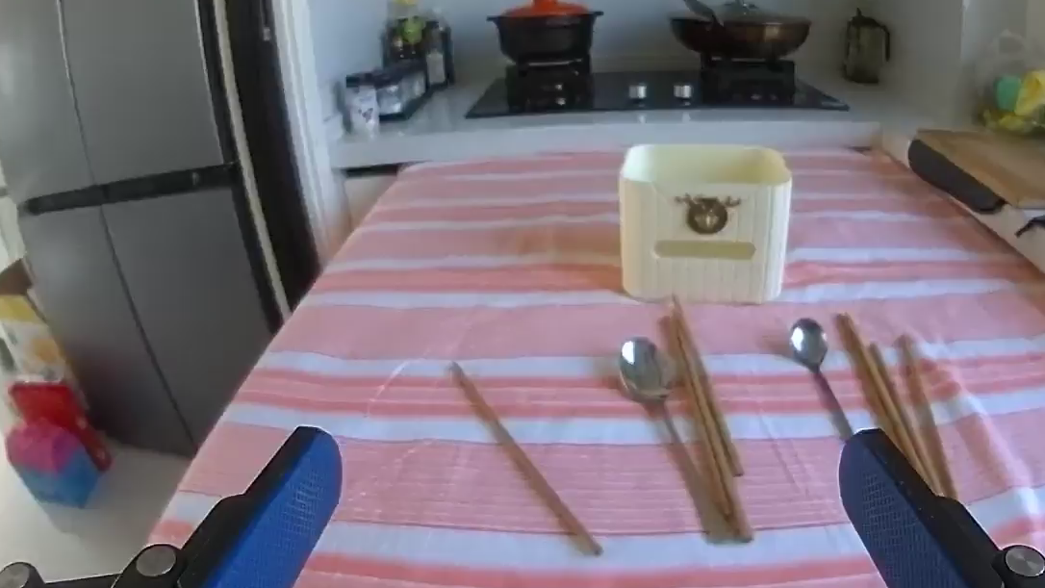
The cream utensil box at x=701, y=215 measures sixteen centimetres across.
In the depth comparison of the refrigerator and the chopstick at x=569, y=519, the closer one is the chopstick.
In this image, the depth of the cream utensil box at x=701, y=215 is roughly fifty-four centimetres.
